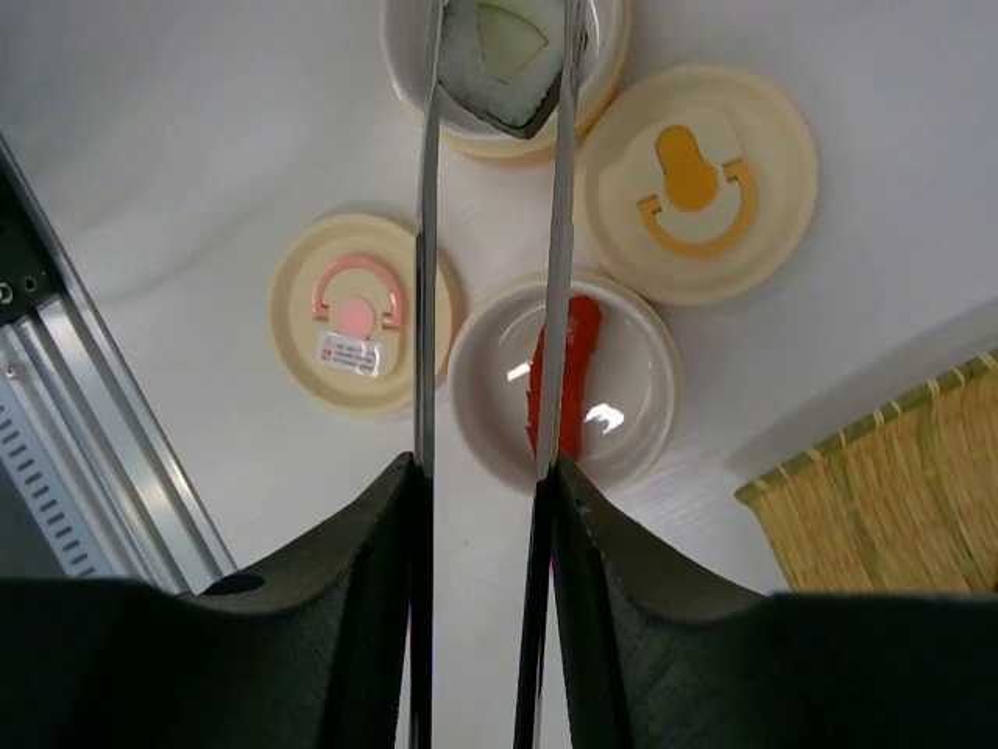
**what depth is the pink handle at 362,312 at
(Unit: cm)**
Around 34.2 centimeters

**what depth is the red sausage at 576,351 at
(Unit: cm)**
Around 29.3 centimeters

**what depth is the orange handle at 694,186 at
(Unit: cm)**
Around 29.6 centimeters

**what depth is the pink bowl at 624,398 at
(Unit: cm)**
Around 32.8 centimeters

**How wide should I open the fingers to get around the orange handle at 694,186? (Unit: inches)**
Around 0.8 inches

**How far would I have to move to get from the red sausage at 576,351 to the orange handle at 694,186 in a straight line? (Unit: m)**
Around 0.100 meters

